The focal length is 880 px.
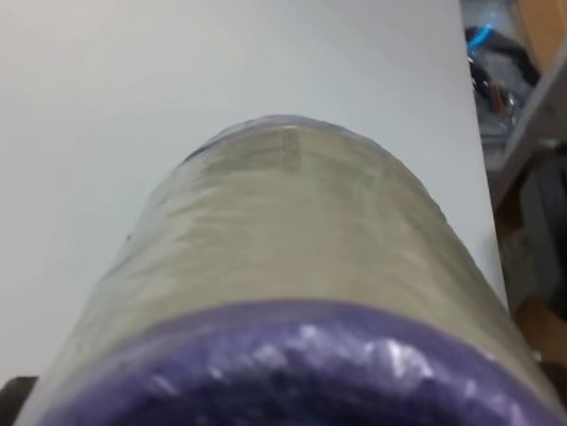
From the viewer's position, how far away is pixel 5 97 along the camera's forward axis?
1.711 ft

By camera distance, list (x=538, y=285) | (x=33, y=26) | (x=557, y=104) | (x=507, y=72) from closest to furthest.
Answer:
1. (x=538, y=285)
2. (x=33, y=26)
3. (x=557, y=104)
4. (x=507, y=72)

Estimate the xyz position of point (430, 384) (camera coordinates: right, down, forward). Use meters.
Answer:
(0.012, 0.014, 0.073)

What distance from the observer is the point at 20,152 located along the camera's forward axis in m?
0.498

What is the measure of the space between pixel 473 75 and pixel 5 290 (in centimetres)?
61.3

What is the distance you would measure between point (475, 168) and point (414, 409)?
501 mm

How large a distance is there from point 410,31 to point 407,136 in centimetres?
10.6

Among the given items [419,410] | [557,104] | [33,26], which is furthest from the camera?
[557,104]

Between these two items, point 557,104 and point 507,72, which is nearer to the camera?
point 557,104

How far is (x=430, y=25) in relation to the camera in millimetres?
644

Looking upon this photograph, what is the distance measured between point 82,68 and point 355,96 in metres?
0.176

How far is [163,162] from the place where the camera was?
51.4 cm

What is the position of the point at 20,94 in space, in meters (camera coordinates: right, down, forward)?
(-0.157, -0.071, 0.525)

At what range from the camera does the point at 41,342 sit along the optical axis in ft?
1.406

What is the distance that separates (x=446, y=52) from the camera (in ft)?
2.060

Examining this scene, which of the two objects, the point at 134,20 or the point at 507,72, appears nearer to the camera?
the point at 134,20

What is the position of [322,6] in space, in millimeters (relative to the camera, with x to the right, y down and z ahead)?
(28, -147, 633)

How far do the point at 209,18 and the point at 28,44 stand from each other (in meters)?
0.124

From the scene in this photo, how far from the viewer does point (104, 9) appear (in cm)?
58.6

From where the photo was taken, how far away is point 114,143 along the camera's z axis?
51.6 cm

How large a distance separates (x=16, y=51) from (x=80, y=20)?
50mm

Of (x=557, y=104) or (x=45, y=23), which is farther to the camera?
(x=557, y=104)

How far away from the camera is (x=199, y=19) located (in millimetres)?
599
